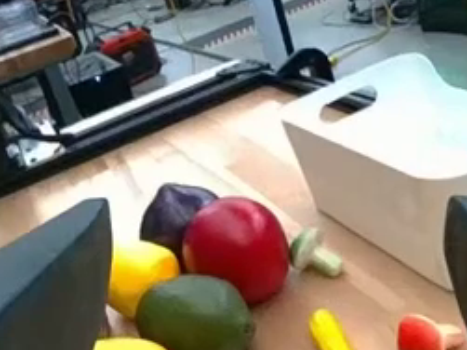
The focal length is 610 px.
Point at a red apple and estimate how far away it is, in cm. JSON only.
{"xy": [237, 244], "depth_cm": 37.6}
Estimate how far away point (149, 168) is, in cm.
69.2
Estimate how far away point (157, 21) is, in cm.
503.2
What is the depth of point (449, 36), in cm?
357.7
